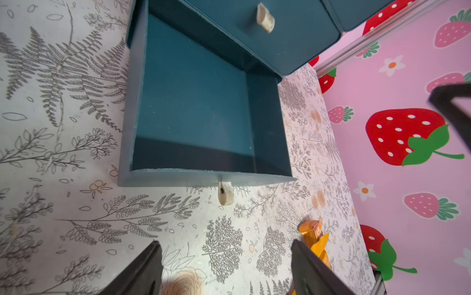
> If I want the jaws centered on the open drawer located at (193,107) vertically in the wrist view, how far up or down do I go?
up: 1.8 inches
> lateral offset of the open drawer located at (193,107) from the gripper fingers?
left: 1.7 inches
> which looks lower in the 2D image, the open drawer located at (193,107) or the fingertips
the fingertips
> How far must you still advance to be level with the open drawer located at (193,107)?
approx. 5.3 inches
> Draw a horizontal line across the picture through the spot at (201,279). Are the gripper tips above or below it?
above
